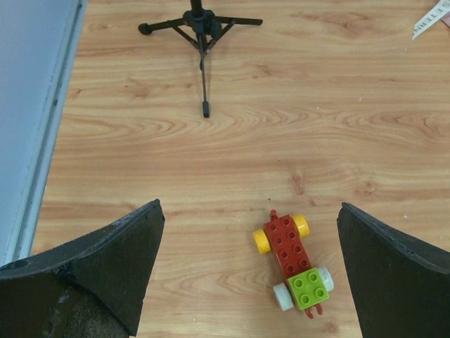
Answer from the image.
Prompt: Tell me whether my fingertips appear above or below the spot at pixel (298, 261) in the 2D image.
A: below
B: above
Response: B

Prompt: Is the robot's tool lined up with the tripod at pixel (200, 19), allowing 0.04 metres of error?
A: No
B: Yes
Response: A

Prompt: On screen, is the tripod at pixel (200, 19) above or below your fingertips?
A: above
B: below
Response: A

